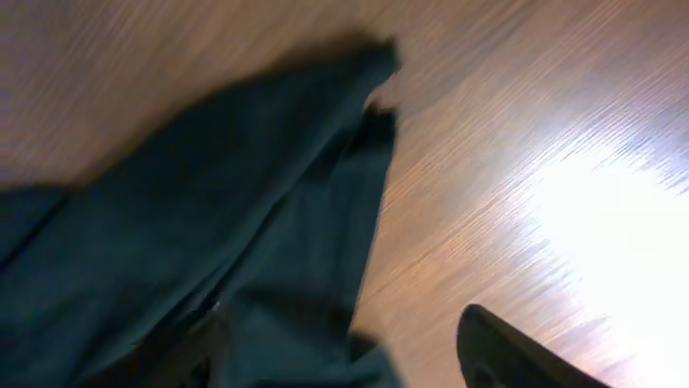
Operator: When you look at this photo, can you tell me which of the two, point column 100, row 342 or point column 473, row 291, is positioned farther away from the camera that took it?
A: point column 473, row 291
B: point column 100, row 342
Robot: B
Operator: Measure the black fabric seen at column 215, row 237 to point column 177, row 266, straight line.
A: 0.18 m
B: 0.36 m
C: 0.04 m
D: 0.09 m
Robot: C
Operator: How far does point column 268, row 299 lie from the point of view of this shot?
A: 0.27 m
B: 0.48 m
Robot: A
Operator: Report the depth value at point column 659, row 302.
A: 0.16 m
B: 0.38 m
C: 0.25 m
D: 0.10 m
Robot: C
